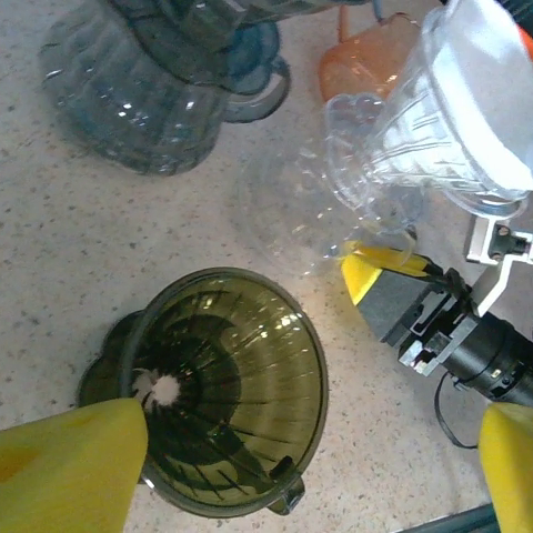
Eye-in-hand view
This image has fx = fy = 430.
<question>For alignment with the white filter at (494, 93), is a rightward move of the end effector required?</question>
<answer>Yes</answer>
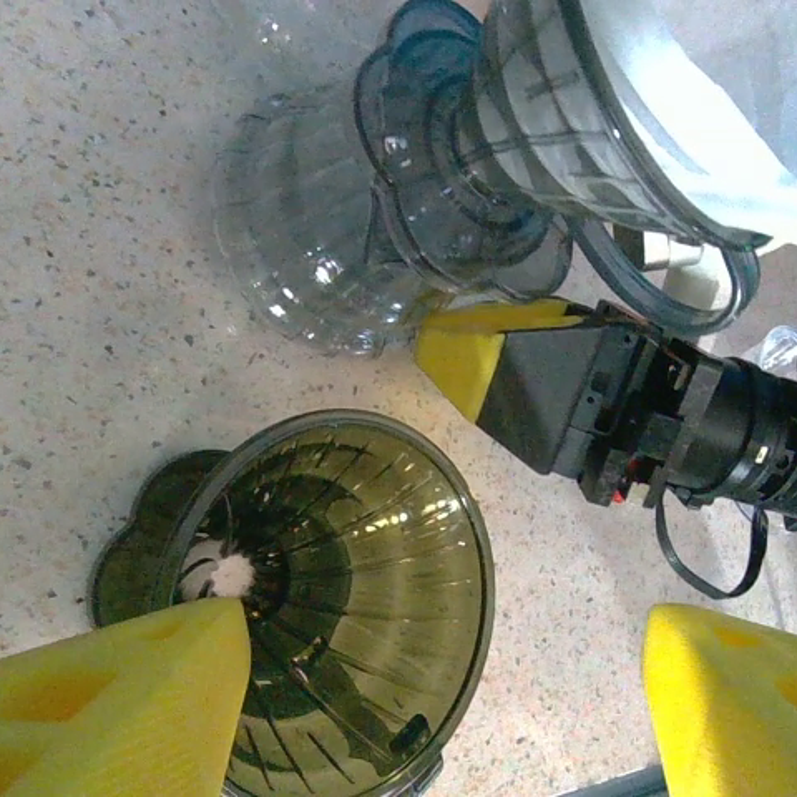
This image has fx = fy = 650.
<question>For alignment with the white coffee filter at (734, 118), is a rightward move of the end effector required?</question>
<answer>Yes</answer>
